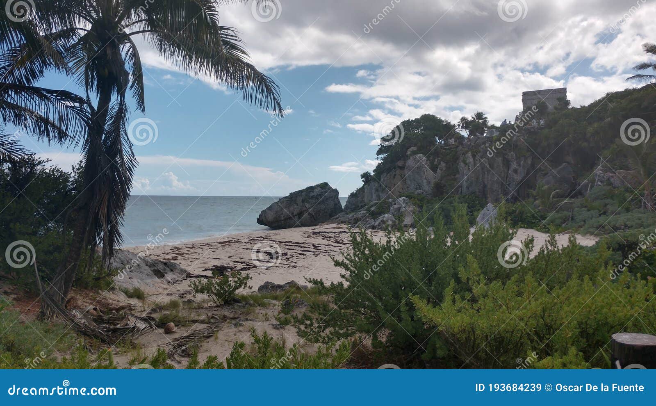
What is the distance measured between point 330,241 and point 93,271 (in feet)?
45.2

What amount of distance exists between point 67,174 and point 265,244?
528 inches

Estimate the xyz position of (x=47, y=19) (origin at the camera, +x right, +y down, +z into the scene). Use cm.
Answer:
(-472, -308, 629)

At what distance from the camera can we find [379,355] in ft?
14.2

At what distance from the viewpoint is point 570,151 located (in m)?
31.1

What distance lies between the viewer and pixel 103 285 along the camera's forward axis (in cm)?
863

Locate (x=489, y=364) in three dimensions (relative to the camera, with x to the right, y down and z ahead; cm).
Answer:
(146, 146, 339)

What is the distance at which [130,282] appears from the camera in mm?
9859

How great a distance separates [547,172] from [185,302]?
31.5 m

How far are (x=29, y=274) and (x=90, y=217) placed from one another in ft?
6.36

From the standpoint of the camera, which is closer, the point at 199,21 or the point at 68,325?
the point at 68,325

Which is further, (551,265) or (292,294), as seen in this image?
(292,294)

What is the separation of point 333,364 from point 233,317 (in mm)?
4612

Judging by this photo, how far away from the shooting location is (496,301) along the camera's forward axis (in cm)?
338

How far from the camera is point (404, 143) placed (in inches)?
1602

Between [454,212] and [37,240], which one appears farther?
[37,240]

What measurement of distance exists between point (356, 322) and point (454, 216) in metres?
2.16

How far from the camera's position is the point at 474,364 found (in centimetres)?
341

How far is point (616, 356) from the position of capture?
2.72 m

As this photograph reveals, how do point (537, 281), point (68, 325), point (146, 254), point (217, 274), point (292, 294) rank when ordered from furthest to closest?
point (146, 254), point (217, 274), point (292, 294), point (68, 325), point (537, 281)

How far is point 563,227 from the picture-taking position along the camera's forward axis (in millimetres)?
16078

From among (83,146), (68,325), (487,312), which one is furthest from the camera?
(83,146)

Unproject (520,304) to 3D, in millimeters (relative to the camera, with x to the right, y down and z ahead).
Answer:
(1691, 890, 3291)
